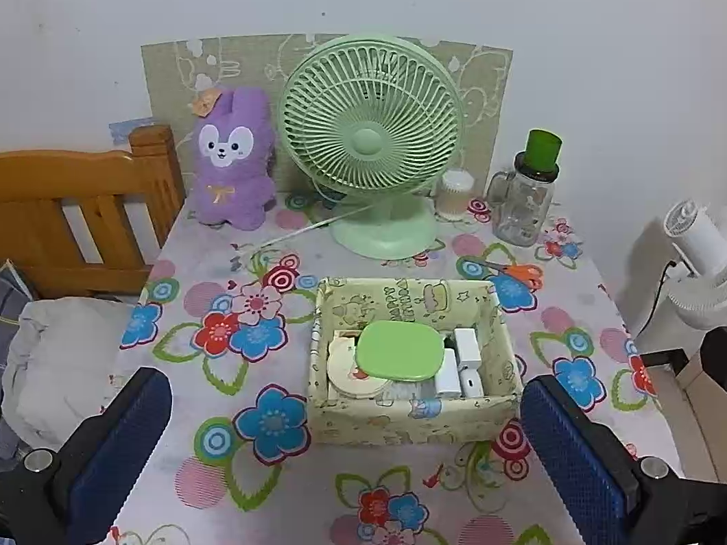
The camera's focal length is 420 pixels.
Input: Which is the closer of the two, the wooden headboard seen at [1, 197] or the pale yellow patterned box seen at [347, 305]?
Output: The pale yellow patterned box, by the look of it.
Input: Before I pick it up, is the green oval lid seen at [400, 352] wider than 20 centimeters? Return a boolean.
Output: false
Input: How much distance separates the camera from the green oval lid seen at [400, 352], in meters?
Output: It's 0.432 meters away.
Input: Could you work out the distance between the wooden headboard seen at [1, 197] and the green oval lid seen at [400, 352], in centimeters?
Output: Estimated: 88.2 centimeters.
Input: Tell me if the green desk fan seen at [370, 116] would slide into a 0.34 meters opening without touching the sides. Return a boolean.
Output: true
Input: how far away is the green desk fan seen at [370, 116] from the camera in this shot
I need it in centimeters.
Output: Roughly 43.6 centimeters.
